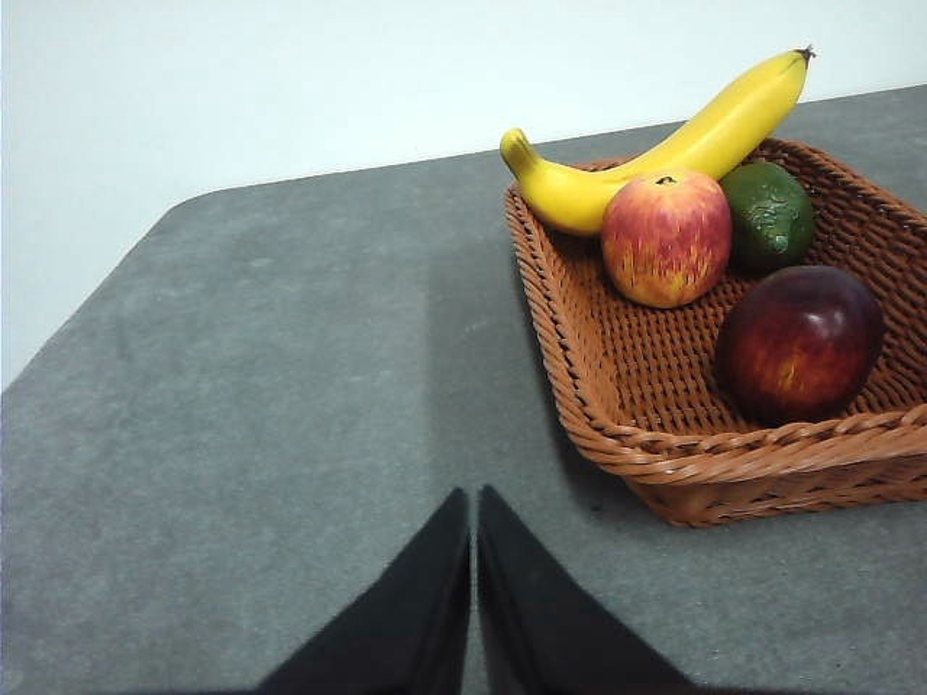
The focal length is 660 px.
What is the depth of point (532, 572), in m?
0.089
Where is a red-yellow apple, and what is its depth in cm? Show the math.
Pixel: (665, 239)
Opposite edges: (667, 174), (667, 307)
Size in pixels = 307 - 174 = 133 px
Real size ≈ 7.2 cm
Depth = focal length × real size / size in pixels = 660 × 7.2 / 133 = 35.7 cm
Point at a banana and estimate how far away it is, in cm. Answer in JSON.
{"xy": [681, 145], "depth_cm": 40.5}
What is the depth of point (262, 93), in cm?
65.7
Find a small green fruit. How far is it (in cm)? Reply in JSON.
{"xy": [768, 216], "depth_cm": 36.2}
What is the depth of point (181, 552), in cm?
28.3
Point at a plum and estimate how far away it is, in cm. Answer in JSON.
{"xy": [800, 343], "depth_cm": 25.6}
